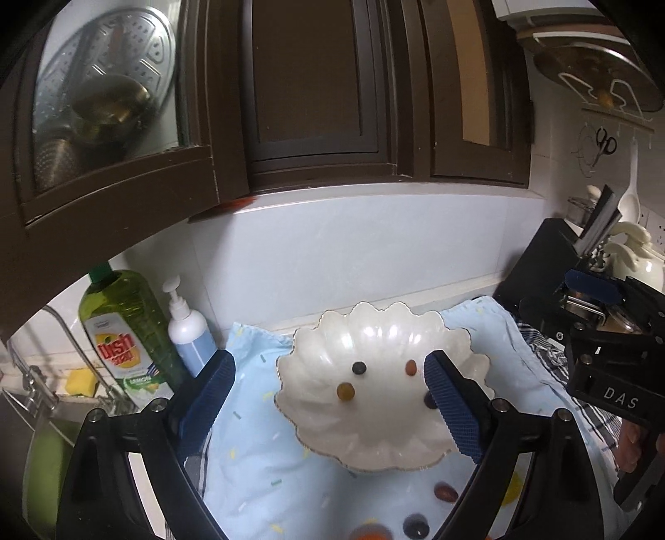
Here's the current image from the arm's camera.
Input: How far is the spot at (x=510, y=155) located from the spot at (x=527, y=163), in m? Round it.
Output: 0.08 m
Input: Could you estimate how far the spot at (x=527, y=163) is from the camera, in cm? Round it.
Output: 47 cm
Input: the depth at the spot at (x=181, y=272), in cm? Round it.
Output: 33 cm
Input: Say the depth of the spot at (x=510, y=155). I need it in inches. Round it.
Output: 18 in
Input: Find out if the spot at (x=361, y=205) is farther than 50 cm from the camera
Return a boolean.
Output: false
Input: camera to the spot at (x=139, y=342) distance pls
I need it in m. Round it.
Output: 0.24 m
